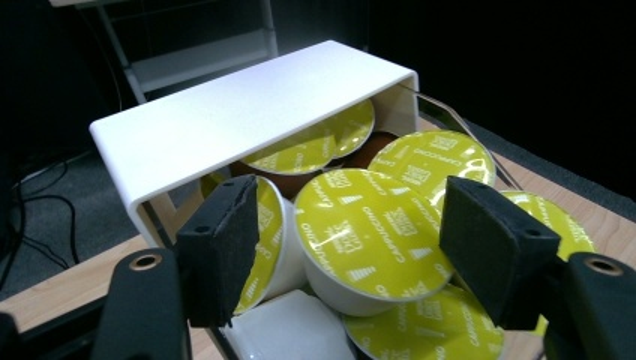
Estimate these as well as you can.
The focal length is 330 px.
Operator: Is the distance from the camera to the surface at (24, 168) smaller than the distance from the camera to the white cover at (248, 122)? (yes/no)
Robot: no
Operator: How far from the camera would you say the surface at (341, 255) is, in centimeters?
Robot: 9.7cm
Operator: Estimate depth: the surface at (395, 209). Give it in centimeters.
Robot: 9.6cm
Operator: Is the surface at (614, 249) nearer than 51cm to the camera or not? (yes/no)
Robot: yes
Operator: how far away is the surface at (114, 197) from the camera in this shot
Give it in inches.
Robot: 54.4in
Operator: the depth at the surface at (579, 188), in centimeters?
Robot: 119.9cm
